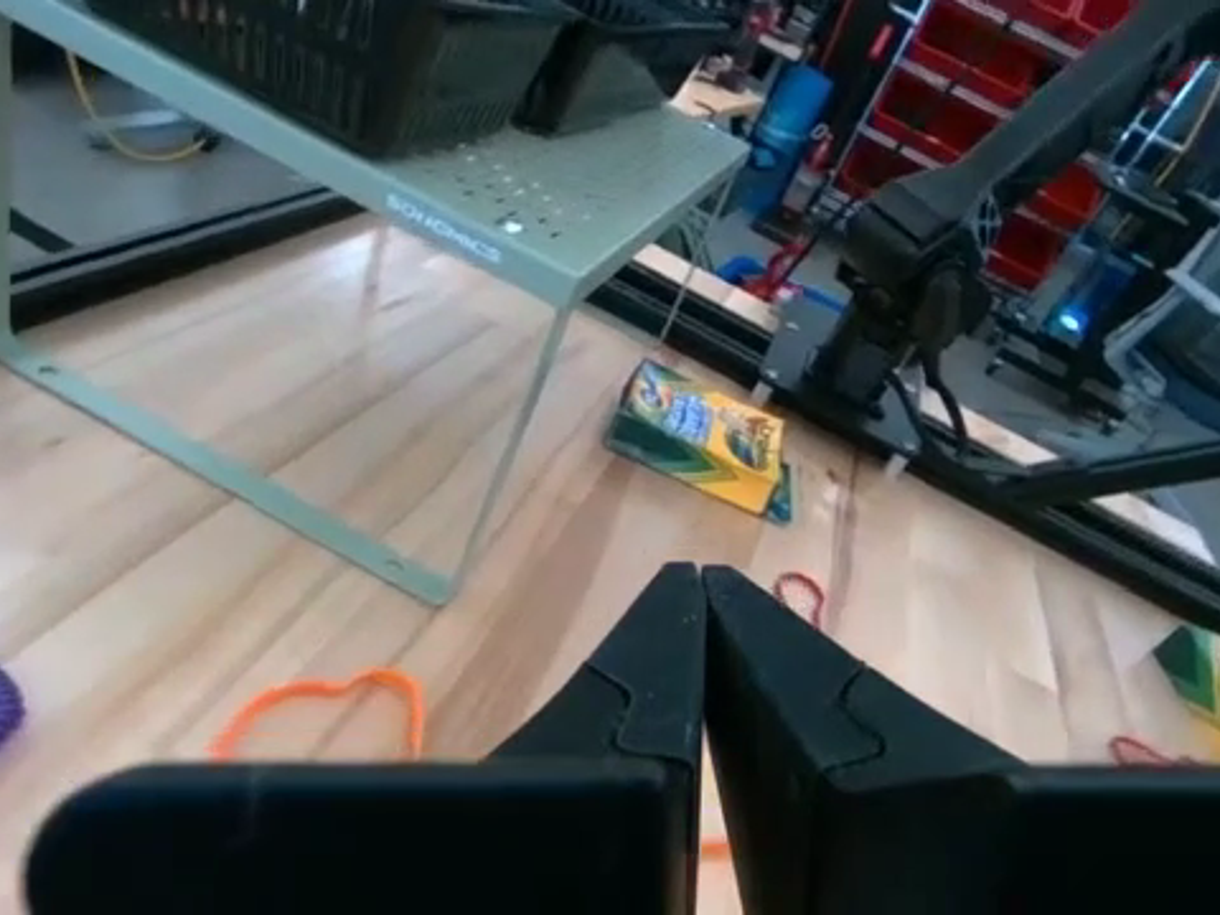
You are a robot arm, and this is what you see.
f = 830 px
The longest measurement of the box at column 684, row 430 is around 10.3 cm.
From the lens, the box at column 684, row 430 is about 46.7 cm away.
